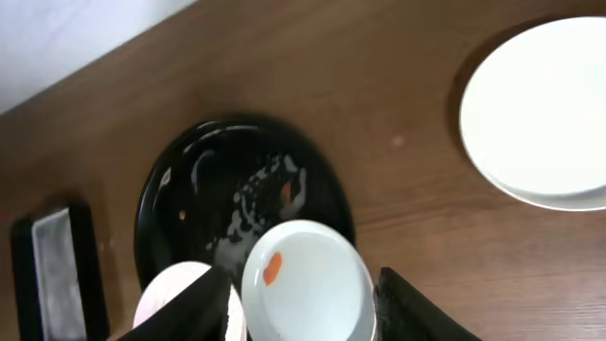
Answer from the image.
So how far away from us is the surface at 34,149 in this picture? (Unit: cm)
=> 66.4 centimeters
So how far away from us is the surface at 274,142 in this picture? (Unit: cm)
=> 43.2 centimeters
So how far away from us is the surface at 475,35 in this picture? (Unit: cm)
=> 34.9 centimeters
So how far away from us is the surface at 187,34 in this picture? (Unit: cm)
=> 52.0 centimeters
So how far away from us is the surface at 90,265 in this picture? (Unit: cm)
=> 54.5 centimeters
So how far away from us is the surface at 276,23 in this picture? (Unit: cm)
=> 45.4 centimeters
